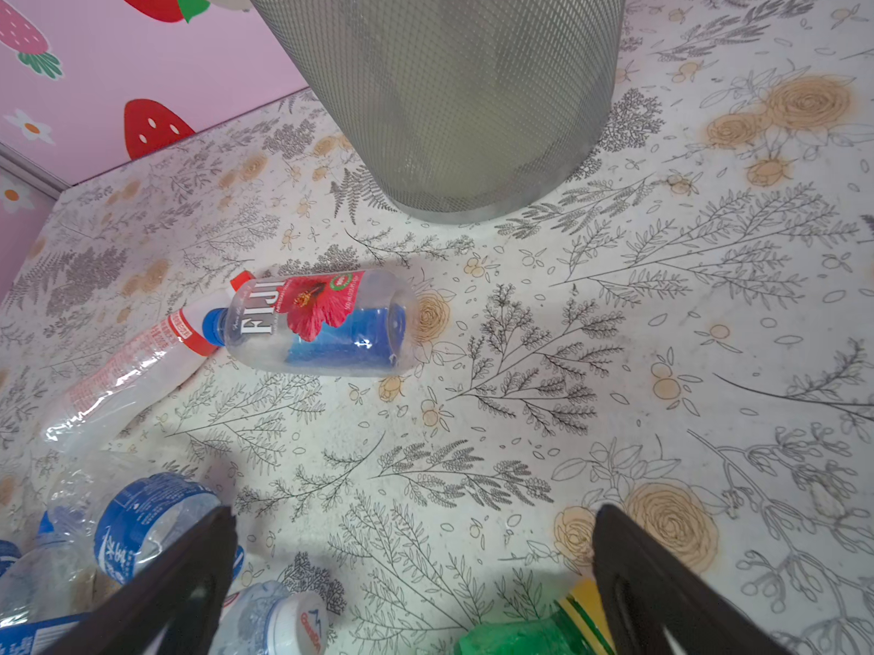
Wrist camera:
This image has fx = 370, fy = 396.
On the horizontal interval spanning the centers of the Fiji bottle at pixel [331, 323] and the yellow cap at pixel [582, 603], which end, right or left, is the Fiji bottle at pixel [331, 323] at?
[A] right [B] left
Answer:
B
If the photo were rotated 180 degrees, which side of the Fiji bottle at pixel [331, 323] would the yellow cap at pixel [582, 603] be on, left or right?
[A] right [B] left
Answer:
B
